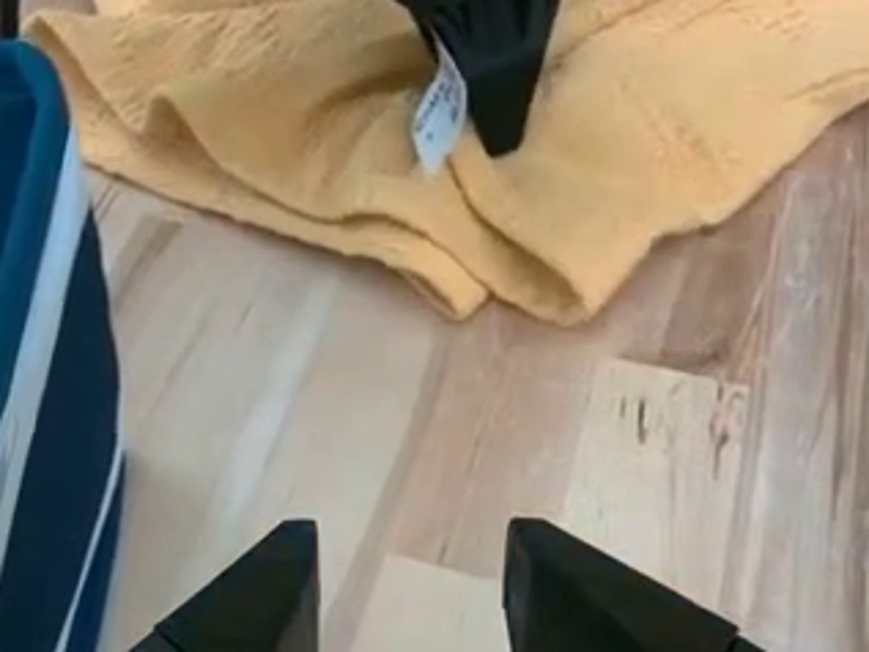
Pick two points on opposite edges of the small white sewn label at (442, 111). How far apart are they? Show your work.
Real size: about 3.4 cm
Edges: (424, 169), (456, 67)
Size in pixels = sqrt((456 - 424)^2 + (169 - 67)^2) = 107 px
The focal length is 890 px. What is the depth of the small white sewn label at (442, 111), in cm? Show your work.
Depth = focal length * real size / size in pixels = 890 * 3.4 / 107 = 28.3 cm
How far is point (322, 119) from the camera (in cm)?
33.7
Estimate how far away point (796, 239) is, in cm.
29.6
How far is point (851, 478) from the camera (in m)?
0.249
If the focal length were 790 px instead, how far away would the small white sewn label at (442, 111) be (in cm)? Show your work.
Depth = focal length * real size / size in pixels = 790 * 3.4 / 107 = 25.1 cm
